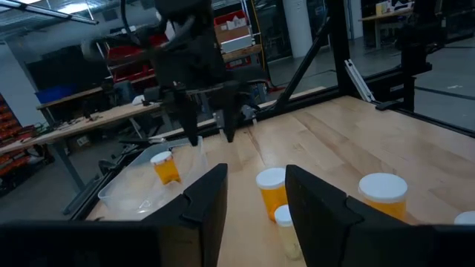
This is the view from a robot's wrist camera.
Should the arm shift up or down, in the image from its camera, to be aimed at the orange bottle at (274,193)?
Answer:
Down
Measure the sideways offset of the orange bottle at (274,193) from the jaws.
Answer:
Right 3.5 cm
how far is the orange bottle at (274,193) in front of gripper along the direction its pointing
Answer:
17.7 cm
